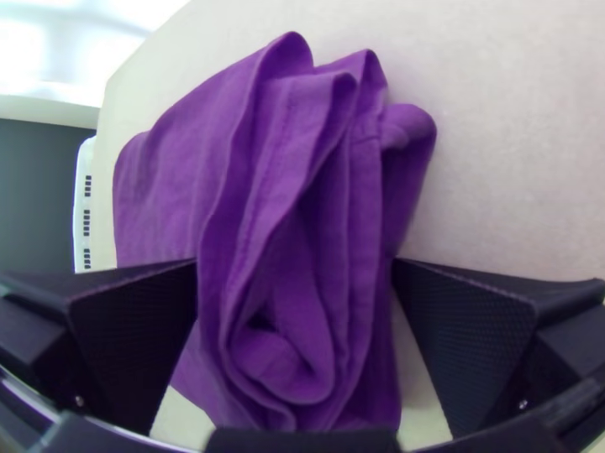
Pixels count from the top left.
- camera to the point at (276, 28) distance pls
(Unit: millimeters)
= 151
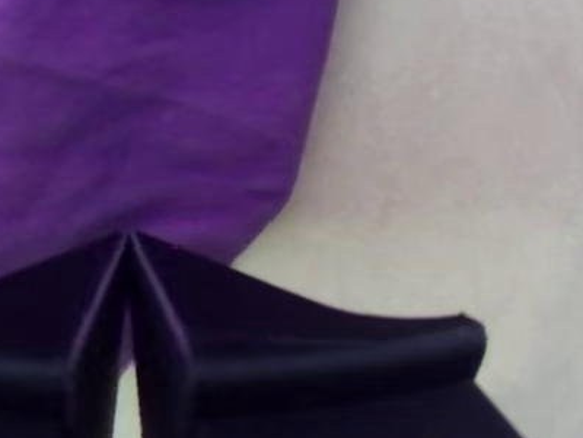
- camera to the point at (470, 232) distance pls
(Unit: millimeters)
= 128
